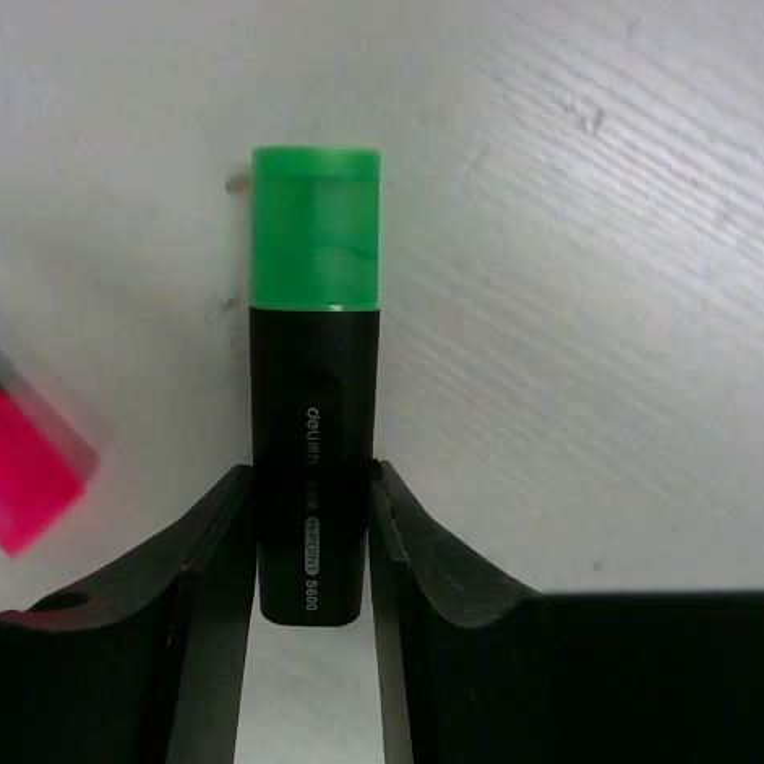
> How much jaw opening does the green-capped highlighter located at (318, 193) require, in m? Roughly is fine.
0.03 m
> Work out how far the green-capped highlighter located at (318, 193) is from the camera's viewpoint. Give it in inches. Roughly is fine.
5 in
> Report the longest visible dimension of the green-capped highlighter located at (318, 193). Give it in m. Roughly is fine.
0.10 m
